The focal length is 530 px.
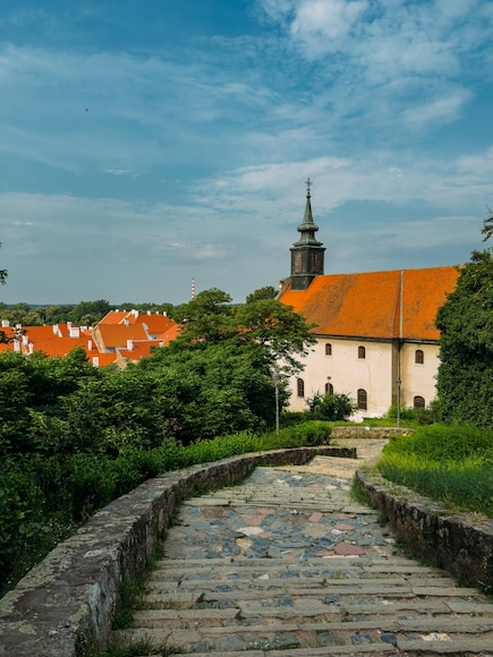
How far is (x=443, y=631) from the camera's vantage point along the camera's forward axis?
365cm

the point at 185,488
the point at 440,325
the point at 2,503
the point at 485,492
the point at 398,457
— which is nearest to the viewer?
the point at 2,503

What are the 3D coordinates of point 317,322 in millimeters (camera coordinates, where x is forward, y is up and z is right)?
(40752, 471, 5491)

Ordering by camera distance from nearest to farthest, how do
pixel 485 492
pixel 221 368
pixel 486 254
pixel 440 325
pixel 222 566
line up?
pixel 222 566, pixel 485 492, pixel 221 368, pixel 486 254, pixel 440 325

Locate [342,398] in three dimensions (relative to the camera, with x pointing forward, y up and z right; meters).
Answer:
(36.28, -4.77, 6.58)

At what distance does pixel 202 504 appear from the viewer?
7976mm

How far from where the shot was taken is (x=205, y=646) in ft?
11.1

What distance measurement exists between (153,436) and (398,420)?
64.8ft

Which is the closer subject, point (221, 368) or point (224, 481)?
point (224, 481)

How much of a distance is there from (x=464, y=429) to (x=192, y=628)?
1276 centimetres

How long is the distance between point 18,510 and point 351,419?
34093 millimetres

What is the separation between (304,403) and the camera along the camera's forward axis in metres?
41.2

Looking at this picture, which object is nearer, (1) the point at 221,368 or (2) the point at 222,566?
(2) the point at 222,566

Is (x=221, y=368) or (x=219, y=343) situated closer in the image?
(x=221, y=368)

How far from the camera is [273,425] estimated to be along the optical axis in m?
22.5

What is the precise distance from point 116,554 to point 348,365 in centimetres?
3517

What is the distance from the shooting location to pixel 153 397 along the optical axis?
43.5ft

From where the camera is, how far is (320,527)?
7.02 meters

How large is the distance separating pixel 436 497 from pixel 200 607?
390cm

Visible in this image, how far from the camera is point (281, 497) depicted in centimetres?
854

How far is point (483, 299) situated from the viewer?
2522 centimetres

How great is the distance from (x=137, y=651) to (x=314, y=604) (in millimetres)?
1480

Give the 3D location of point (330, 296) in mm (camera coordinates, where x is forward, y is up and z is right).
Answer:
(41999, 2552, 6648)
